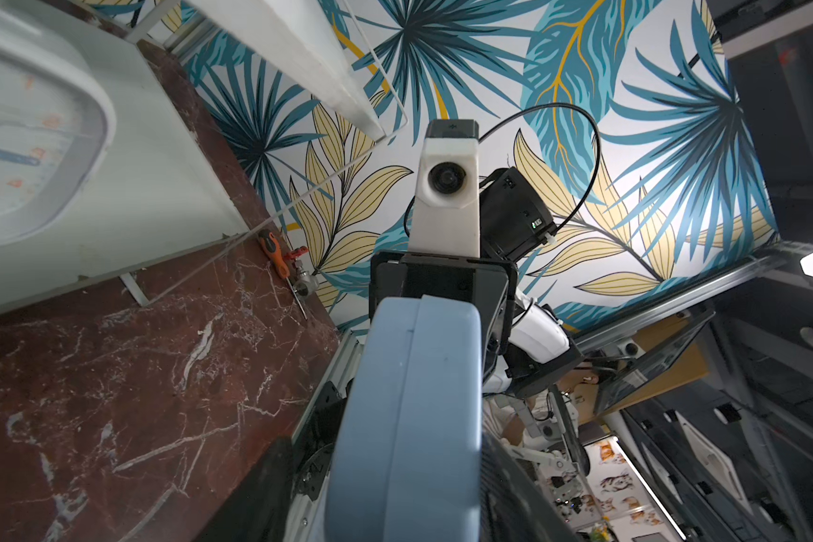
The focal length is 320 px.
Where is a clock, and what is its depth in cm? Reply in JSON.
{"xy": [21, 112], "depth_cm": 11.9}
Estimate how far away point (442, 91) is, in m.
0.678
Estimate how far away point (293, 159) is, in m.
0.760
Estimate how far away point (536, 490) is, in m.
0.070
